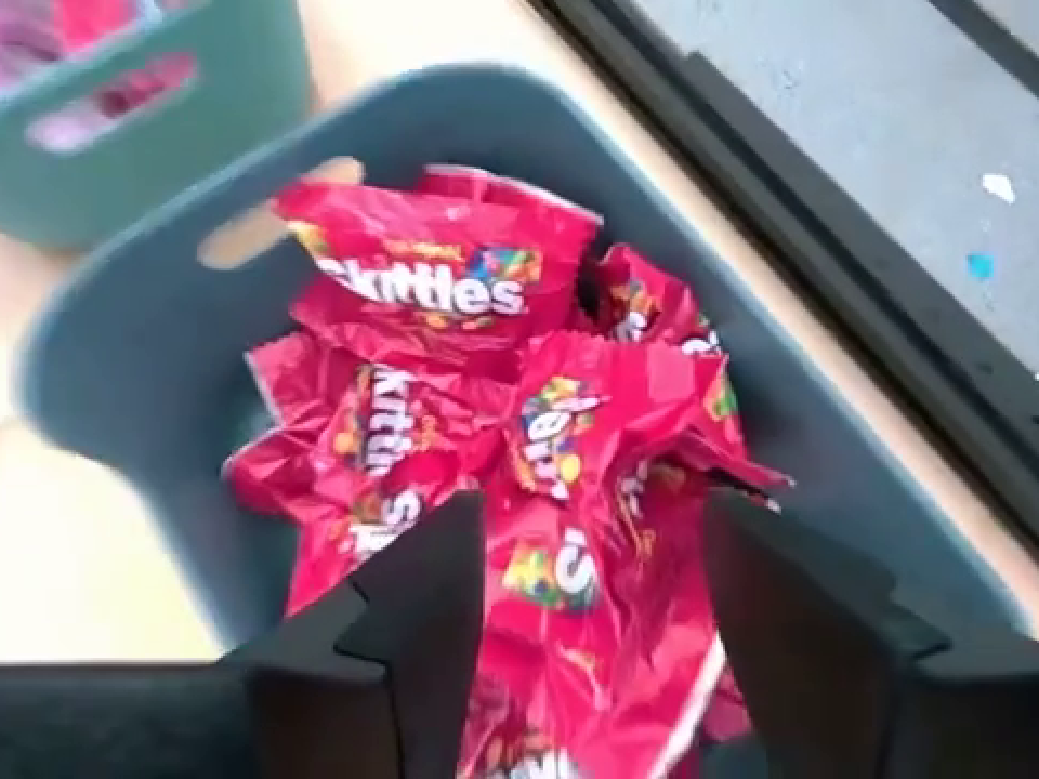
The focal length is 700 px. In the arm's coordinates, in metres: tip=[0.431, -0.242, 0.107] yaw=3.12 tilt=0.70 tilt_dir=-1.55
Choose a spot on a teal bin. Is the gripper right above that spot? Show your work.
Teal bin: at (46, 195)
Going straight down, the gripper lands at: (586, 546)
Offset right in the picture ≈ -0.158 m
Offset up in the picture ≈ 0.104 m
Picture right, in the arm's axes = (cos(yaw), sin(yaw)) = (cos(3.12), sin(3.12)) = (-1.000, 0.022)
Picture up, in the arm's axes = (-sin(yaw), cos(yaw)) = (-0.022, -1.000)
Move = offset right × picture right + offset up × picture up = -0.158 × (-1.000, 0.022) + 0.104 × (-0.022, -1.000) = (0.156, -0.107) m
Target = tip + move = (0.431, -0.242) + (0.156, -0.107) = (0.587, -0.349) m
Distance to move = √(0.156² + (-0.107)²) = 0.189 m
Lined up (within 0.02 m)? 0.189 ≥ 0.02, so no
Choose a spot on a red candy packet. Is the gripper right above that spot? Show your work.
Red candy packet: at (446, 282)
Going straight down, the gripper lands at: (586, 546)
Offset right in the picture ≈ -0.033 m
Offset up in the picture ≈ 0.063 m
Picture right, in the arm's axes = (cos(yaw), sin(yaw)) = (cos(3.12), sin(3.12)) = (-1.000, 0.022)
Picture up, in the arm's axes = (-sin(yaw), cos(yaw)) = (-0.022, -1.000)
Move = offset right × picture right + offset up × picture up = -0.033 × (-1.000, 0.022) + 0.063 × (-0.022, -1.000) = (0.032, -0.064) m
Target = tip + move = (0.431, -0.242) + (0.032, -0.064) = (0.463, -0.306) m
Distance to move = √(0.032² + (-0.064)²) = 0.072 m
Lined up (within 0.02 m)? 0.072 ≥ 0.02, so no
